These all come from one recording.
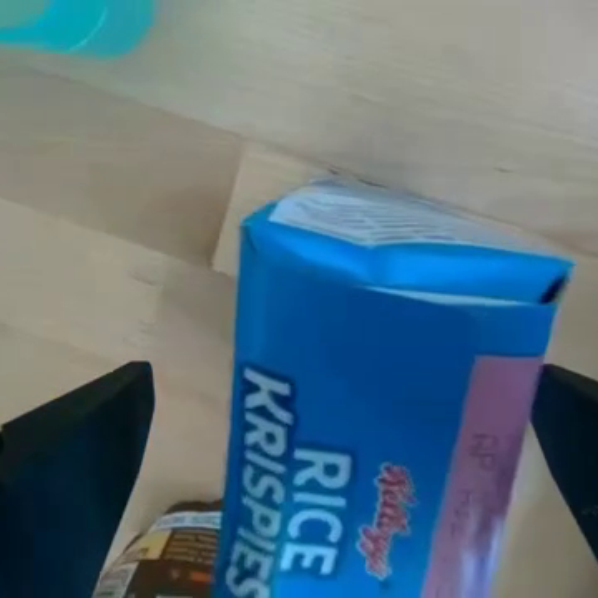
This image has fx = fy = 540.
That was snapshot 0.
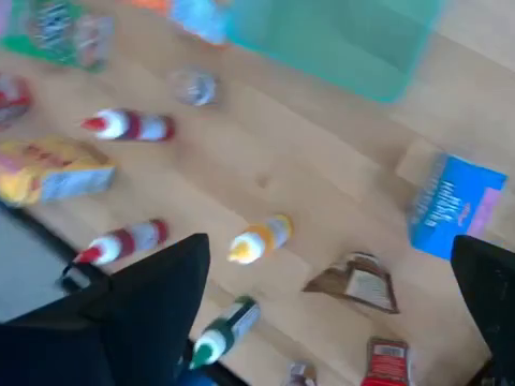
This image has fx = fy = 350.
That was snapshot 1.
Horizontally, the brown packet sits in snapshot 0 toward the left.
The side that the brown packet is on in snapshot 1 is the right.
